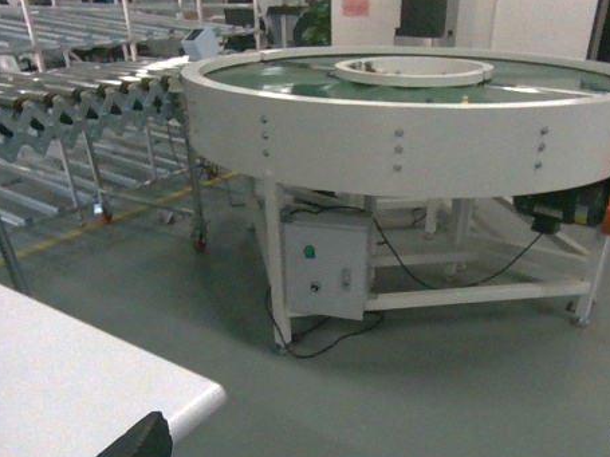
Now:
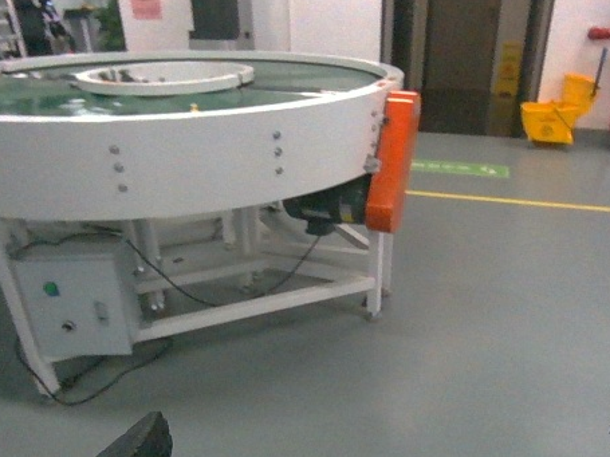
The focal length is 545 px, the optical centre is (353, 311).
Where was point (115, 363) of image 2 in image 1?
[336, 328]
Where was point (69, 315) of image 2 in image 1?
[318, 277]
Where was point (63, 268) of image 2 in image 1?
[323, 235]
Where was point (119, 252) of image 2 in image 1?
[370, 227]
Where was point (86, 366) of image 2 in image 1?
[309, 326]
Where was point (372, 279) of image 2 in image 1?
[587, 284]
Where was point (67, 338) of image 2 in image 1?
[311, 297]
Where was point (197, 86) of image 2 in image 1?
[444, 80]
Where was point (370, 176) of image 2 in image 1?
out of view
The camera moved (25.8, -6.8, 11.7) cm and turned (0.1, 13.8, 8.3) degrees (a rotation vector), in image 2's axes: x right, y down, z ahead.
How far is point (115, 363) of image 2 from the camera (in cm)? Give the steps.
In image 1: (336, 328)
Lens distortion: small
Without the rotation = (336, 328) rotated by (-0.1, -13.8, -8.3) degrees = (204, 342)
Shift in x = 204 − 115 = 89 px
Pixels from centre = 204 − 353 = -149 px
Depth = (focal length × move right − pixels from centre × move ahead) / shift = (545 × 25.8 − (-149) × 11.7) / 89 = (14061 − (-1743.3)) / 89 = 15804.3 / 89 = 177.6 cm
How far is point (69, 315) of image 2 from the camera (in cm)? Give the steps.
In image 1: (318, 277)
Lens distortion: small
Without the rotation = (318, 277) rotated by (-0.1, -13.8, -8.3) degrees = (177, 292)
Shift in x = 177 − 69 = 108 px
Pixels from centre = 177 − 353 = -176 px
Depth = (focal length × move right − pixels from centre × move ahead) / shift = (545 × 25.8 − (-176) × 11.7) / 108 = (14061 − (-2059.2)) / 108 = 16120.2 / 108 = 149.3 cm
